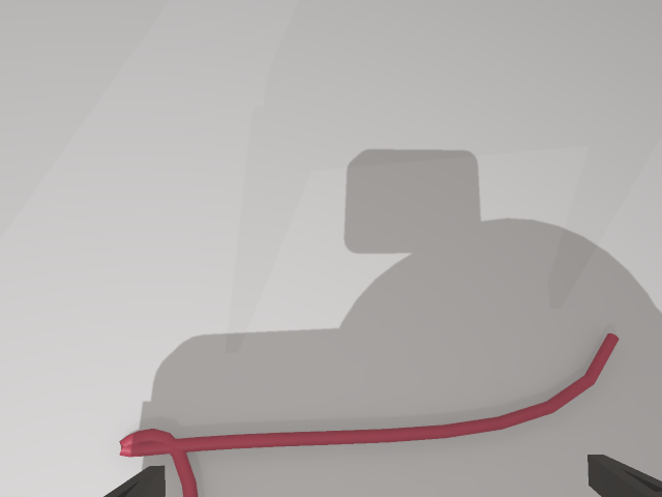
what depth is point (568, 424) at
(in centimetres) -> about 17 cm
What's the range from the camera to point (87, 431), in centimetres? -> about 15 cm
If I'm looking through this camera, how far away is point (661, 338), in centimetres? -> about 19 cm
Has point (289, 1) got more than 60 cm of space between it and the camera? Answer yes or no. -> no
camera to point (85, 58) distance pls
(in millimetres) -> about 208 mm
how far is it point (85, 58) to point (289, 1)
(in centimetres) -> about 9 cm
